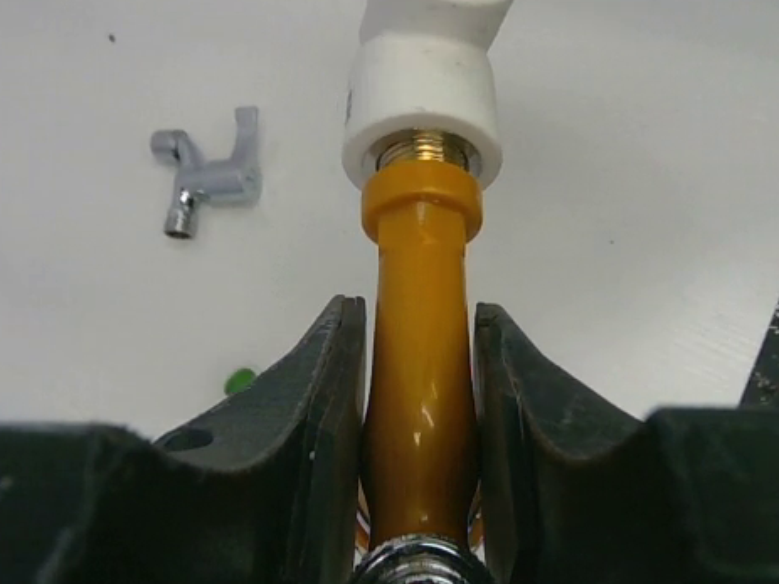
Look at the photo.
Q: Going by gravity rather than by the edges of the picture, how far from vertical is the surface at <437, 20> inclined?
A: 23°
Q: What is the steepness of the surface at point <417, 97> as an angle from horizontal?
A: 9°
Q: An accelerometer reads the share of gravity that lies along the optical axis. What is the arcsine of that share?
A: 69°
